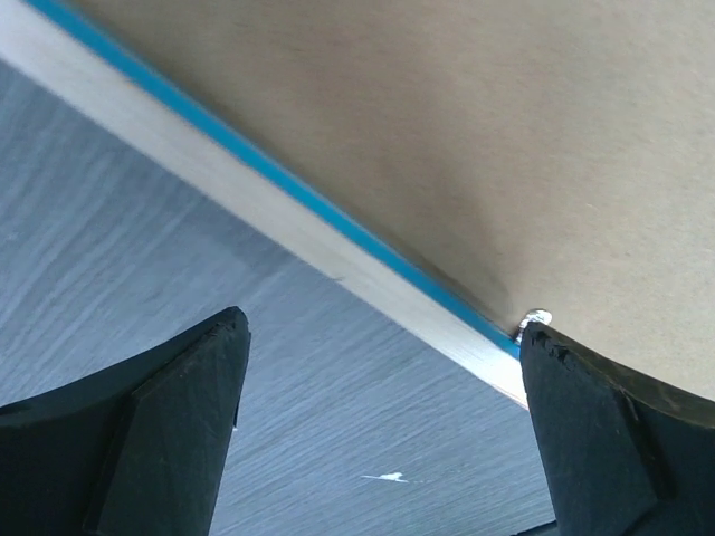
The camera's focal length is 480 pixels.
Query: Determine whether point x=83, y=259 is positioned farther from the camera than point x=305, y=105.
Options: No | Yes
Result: Yes
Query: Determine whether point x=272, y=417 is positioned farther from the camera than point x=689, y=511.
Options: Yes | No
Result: Yes
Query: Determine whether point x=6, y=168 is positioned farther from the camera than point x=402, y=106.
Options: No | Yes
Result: Yes
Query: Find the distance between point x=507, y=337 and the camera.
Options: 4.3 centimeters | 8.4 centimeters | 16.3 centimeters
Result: 16.3 centimeters
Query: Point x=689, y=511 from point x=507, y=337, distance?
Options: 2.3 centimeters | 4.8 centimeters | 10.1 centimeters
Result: 10.1 centimeters
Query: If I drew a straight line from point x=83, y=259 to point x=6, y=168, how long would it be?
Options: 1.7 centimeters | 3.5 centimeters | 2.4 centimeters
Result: 3.5 centimeters
